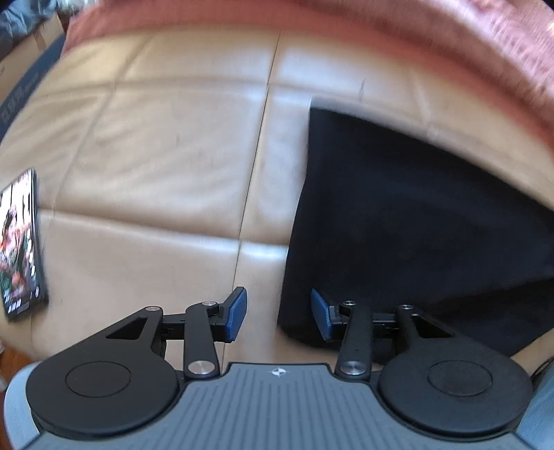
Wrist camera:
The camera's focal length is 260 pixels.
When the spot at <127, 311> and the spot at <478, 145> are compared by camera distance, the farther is the spot at <478, 145>.
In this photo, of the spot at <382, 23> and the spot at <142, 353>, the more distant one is the spot at <382, 23>.
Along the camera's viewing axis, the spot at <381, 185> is 0.206 metres out.
